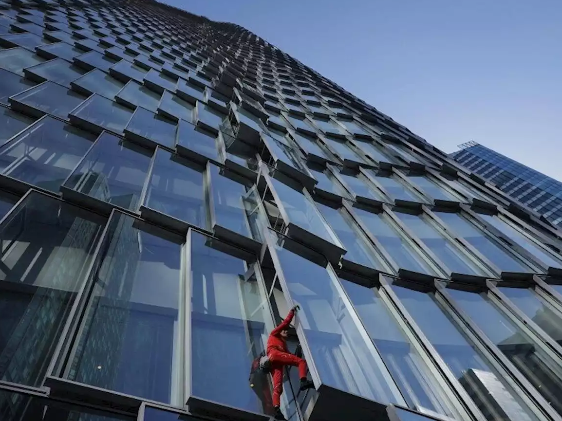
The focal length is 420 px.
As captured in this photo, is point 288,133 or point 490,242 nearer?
point 490,242

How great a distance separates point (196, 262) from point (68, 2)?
40155mm

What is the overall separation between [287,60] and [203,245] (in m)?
53.6

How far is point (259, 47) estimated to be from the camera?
60423 millimetres

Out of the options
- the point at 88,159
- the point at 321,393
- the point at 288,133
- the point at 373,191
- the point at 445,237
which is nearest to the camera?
the point at 321,393

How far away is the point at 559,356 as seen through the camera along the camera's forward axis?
9.27 m

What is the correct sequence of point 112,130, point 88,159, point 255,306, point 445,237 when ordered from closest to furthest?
point 255,306, point 88,159, point 112,130, point 445,237

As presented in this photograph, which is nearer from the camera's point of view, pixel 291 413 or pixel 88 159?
pixel 291 413

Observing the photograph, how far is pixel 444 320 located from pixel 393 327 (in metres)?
1.67

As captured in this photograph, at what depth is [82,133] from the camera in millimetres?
11084

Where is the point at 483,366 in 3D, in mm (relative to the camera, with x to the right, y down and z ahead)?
(4093, 3155, 8517)

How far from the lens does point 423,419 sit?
609 centimetres

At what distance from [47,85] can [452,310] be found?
13385 mm

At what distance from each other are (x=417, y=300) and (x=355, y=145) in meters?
14.1

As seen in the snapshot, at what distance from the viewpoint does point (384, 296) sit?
33.1 feet

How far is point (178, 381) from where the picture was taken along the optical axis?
5.00 metres

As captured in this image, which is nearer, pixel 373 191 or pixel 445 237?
pixel 445 237

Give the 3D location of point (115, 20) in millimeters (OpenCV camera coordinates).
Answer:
(-15012, -17246, 37771)

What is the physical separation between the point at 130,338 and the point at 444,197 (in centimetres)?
1589

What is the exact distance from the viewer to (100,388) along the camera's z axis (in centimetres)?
431

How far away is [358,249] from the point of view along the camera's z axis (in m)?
12.0

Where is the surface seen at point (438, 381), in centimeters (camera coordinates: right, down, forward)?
(284, 310, 763)

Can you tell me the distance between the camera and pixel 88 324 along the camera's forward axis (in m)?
5.12
